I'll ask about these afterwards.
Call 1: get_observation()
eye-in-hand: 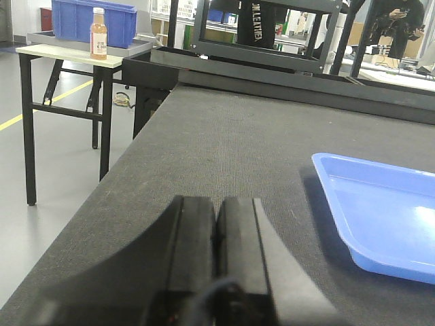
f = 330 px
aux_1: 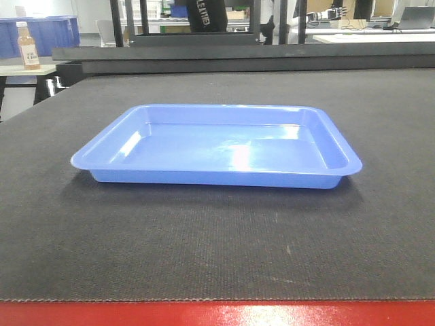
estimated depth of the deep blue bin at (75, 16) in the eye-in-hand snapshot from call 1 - 130.1 centimeters
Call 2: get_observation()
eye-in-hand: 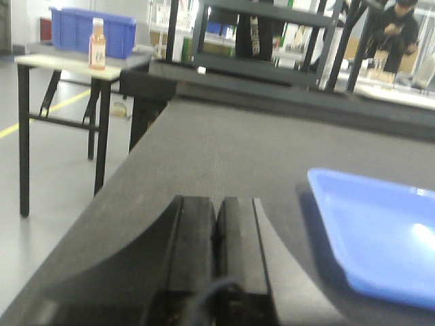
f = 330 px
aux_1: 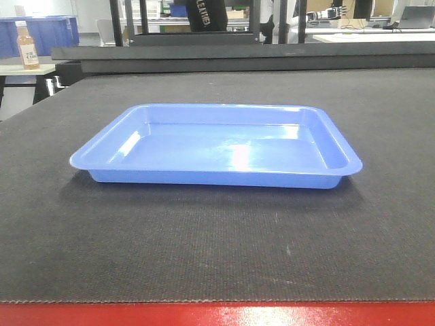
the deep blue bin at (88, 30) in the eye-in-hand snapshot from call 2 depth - 131.7 centimeters
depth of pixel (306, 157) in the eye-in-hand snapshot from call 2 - 67.6 centimeters
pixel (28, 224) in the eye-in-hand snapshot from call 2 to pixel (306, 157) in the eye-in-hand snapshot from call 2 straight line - 157.1 centimeters
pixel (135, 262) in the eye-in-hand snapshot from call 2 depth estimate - 7.6 centimeters
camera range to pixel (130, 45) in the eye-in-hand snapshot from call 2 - 141.9 centimeters
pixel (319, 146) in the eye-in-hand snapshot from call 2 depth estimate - 76.0 centimeters
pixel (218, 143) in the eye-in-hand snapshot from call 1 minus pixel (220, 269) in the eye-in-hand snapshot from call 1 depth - 52.0 centimeters
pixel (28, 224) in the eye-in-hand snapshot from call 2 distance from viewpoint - 171.8 centimeters
